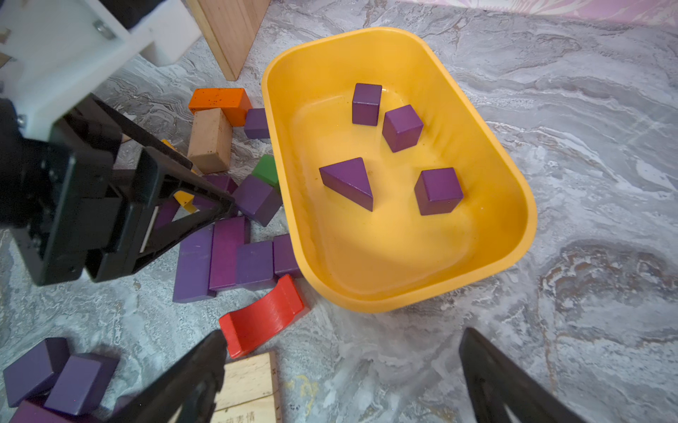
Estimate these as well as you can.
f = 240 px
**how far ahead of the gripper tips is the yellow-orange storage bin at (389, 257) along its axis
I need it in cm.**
~10.7 cm

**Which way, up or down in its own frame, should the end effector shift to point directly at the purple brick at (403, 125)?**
up

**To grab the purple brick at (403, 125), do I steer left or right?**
right

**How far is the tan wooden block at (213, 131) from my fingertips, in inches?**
~9.4 in

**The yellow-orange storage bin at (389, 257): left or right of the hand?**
right

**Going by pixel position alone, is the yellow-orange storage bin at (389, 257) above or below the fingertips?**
above

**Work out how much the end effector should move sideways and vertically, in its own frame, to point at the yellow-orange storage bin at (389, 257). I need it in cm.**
4.3 cm to the right / 4.3 cm down

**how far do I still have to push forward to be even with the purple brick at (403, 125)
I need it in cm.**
~18.1 cm

